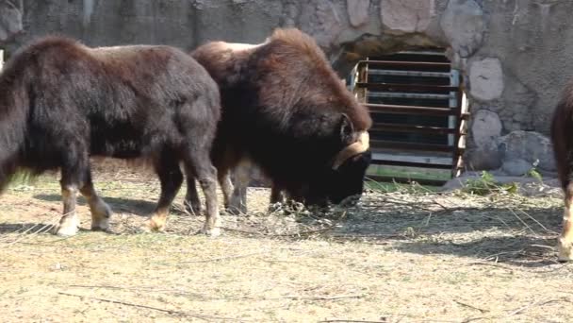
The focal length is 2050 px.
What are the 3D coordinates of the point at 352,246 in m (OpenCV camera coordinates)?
(0.43, 0.55, 13.23)

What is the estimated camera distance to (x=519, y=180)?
18.6 metres

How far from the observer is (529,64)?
19.3 meters

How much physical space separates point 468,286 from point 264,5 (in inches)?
403

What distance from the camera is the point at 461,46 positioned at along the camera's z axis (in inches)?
770

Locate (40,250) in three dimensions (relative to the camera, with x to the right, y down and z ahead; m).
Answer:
(-1.46, 0.53, 12.23)

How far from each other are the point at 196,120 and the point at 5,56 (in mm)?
8671

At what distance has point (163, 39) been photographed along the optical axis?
21375 mm

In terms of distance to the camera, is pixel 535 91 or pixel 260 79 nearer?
pixel 260 79

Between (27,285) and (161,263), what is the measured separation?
142 cm

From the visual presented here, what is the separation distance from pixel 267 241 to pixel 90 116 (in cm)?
149

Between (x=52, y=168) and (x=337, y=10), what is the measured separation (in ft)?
22.0

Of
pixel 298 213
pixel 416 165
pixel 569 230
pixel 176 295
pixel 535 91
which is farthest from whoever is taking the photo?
pixel 416 165

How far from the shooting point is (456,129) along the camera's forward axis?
2406 cm

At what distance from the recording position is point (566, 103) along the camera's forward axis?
1280 centimetres

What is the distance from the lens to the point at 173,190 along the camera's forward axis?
14.9 m

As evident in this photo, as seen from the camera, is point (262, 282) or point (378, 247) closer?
point (262, 282)

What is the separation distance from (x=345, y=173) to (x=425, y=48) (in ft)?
17.6

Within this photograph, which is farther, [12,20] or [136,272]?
[12,20]

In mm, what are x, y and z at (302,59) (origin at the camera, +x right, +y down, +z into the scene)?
(126, -818, 16578)

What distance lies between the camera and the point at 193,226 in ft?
49.9

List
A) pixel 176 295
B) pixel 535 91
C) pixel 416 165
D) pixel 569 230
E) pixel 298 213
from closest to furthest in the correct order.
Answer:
1. pixel 176 295
2. pixel 569 230
3. pixel 298 213
4. pixel 535 91
5. pixel 416 165

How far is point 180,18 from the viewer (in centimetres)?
2116
